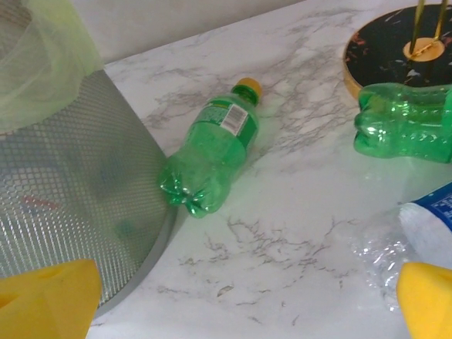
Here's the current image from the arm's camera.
Fingertips to the green bottle @ 197,175: how far? Answer: I'd put it at 15.9 cm.
